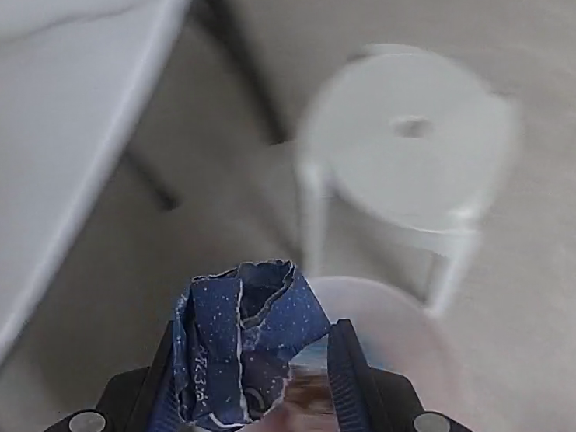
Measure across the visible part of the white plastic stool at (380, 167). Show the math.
Actual size ~ 26.9 cm
Edge pixels: (298, 135), (487, 210)
Apparent size = sqrt((487 - 298)**2 + (210 - 135)**2) = 203 px
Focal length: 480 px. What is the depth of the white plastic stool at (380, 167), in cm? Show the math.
Distance from the camera = focal length * actual size / apparent size = 480 * 26.9 / 203 = 63.6 cm
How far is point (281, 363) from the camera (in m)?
0.10
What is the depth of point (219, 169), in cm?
114.5
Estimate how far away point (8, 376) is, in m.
1.03
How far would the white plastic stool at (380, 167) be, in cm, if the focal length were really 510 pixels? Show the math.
Distance from the camera = focal length * actual size / apparent size = 510 * 26.9 / 203 = 67.6 cm
